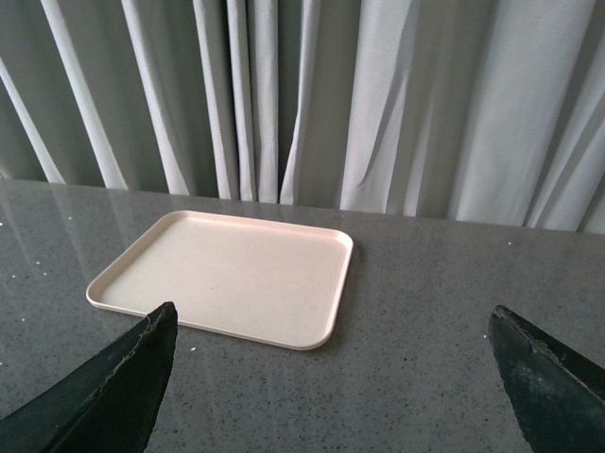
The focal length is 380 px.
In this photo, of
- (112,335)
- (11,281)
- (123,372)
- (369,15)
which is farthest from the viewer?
(11,281)

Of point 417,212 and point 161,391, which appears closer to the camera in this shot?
point 161,391

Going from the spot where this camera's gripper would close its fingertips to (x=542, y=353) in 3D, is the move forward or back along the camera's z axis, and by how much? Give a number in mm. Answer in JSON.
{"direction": "back", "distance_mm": 21}

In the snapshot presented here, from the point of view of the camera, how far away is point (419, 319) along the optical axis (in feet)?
1.400

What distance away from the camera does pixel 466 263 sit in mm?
515

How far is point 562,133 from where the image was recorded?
0.494m

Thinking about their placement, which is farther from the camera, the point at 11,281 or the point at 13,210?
the point at 13,210

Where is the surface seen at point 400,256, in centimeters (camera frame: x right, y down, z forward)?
(13.8, 3.6, 53.1)

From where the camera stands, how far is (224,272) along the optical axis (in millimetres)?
501

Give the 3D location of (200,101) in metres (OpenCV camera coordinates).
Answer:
(-0.167, -0.212, 0.613)

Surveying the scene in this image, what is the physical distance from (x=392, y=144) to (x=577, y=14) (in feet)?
0.797

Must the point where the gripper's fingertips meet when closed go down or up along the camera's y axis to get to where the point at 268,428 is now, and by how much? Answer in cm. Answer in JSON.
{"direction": "down", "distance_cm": 14.7}

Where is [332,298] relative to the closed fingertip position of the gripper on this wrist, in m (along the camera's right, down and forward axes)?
(0.028, 0.059, 0.355)

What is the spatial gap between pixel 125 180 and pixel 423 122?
53.8 cm

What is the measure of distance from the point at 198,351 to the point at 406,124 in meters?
0.393

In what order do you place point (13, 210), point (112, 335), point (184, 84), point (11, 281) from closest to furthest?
point (112, 335), point (11, 281), point (184, 84), point (13, 210)

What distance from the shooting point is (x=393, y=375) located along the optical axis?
1.195ft

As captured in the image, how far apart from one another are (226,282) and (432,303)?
0.256 metres

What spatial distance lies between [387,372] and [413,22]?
390 millimetres

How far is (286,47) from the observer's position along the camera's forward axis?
0.523 metres

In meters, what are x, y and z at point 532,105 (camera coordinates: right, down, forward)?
(0.291, -0.160, 0.473)

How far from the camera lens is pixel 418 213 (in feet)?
2.043

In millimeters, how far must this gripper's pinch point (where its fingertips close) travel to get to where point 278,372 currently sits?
292

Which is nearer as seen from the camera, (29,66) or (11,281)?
(11,281)

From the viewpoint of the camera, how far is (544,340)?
0.271 feet

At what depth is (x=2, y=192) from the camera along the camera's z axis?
714 millimetres

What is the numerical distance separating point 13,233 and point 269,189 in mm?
411
